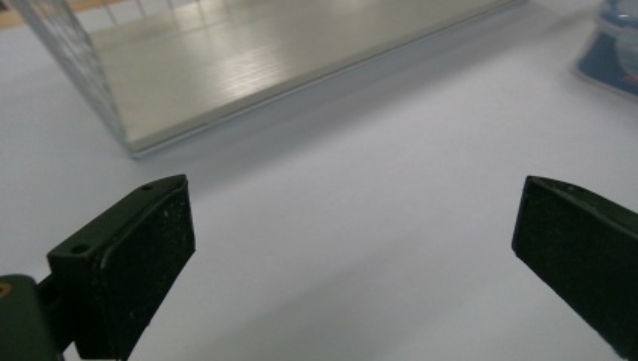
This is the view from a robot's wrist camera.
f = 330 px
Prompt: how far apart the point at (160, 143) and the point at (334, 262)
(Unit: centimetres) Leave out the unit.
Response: 14

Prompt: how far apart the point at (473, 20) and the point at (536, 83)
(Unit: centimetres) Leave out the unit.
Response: 9

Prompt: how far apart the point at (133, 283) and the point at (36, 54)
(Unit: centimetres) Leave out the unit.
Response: 31

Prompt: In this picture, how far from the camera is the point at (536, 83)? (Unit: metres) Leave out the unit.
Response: 0.26

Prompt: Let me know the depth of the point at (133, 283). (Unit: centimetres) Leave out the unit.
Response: 6

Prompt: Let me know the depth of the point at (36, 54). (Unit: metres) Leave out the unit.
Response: 0.27

